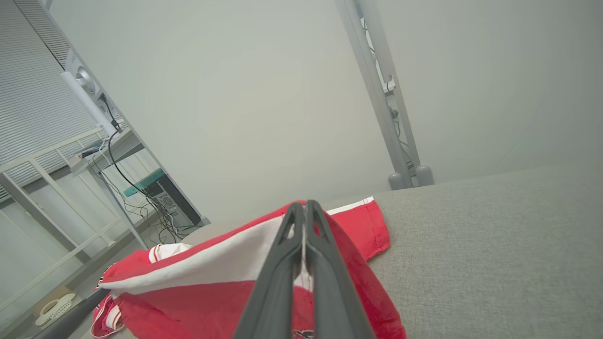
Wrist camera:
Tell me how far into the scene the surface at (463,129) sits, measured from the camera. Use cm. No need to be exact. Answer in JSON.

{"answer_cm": 54}

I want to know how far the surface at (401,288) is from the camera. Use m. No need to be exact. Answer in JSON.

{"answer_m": 0.22}

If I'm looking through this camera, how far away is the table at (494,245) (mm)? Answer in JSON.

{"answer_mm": 217}

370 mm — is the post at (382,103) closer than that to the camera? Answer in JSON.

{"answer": false}

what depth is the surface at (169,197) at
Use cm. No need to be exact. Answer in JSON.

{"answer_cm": 169}

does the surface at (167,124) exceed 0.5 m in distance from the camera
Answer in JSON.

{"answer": true}

